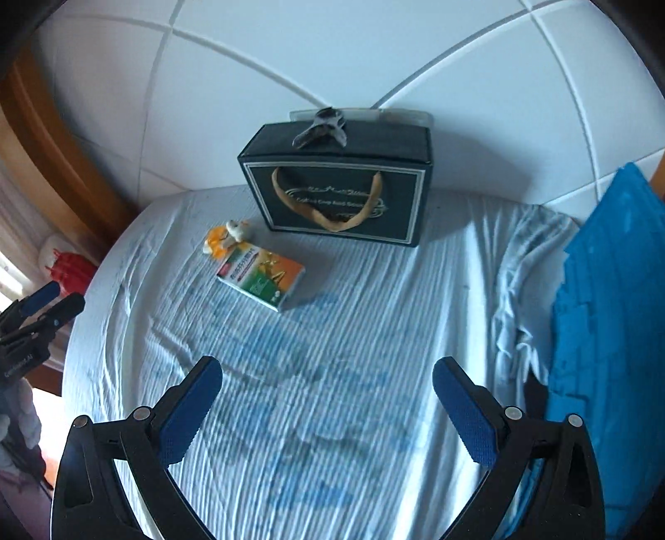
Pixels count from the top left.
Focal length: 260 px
- the point at (190, 262) observed depth: 0.47 m.
- 3D dist the bag at pixel (337, 195) to the point at (190, 262): 0.33 m.
- the point at (289, 380) z-depth: 0.34 m.
- 3D distance between the point at (289, 380) and the point at (244, 341): 0.10 m.
